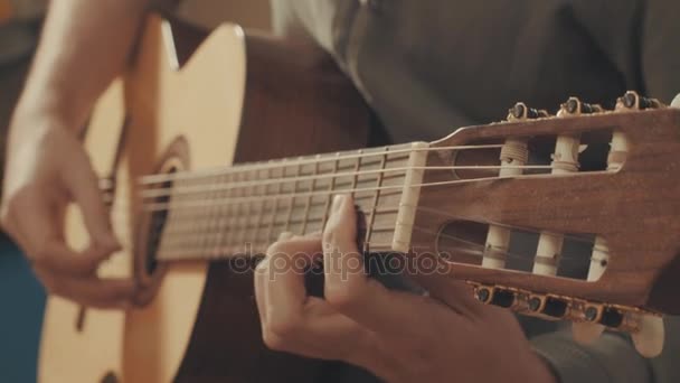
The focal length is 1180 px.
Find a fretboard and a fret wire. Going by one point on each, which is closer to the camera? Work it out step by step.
Fretboard: at (283, 201), depth: about 69.5 cm
Fret wire: at (375, 204), depth: about 59.9 cm
Compare the depths: 59.9 < 69.5
Answer: fret wire
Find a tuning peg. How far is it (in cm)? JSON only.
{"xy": [636, 102], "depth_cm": 50.2}
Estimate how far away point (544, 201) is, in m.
0.530
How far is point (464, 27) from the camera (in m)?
0.712
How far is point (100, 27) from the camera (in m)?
1.010
